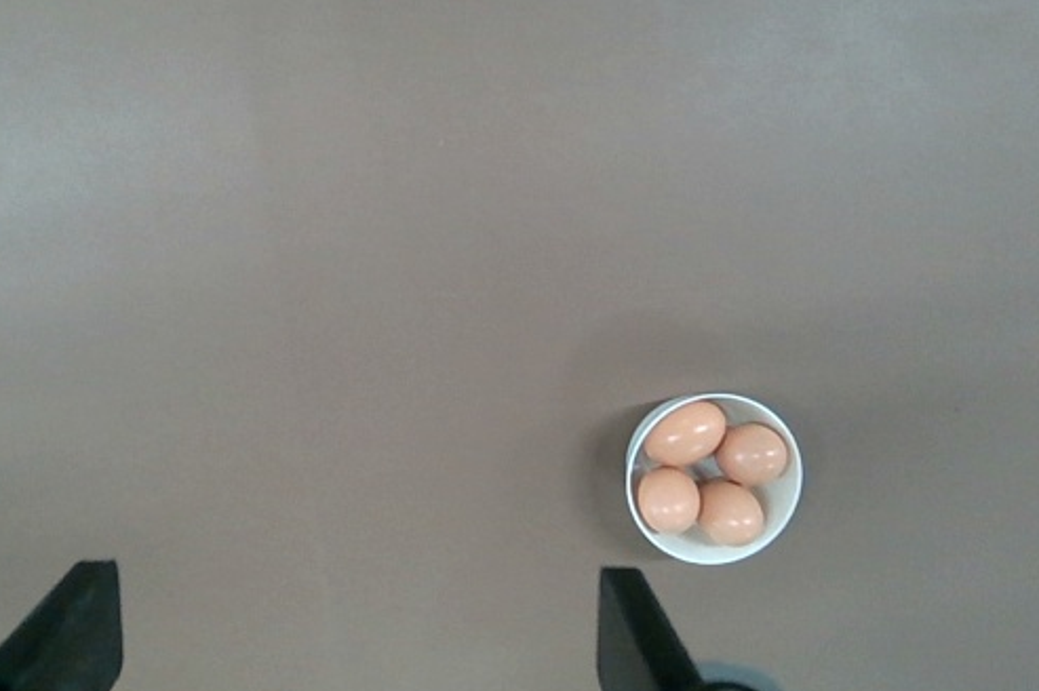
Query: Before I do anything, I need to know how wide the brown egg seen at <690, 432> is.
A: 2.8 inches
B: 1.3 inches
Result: B
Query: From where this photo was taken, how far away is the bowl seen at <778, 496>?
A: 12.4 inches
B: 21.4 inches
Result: B
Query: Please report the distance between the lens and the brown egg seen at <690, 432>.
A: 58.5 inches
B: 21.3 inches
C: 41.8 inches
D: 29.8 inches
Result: B
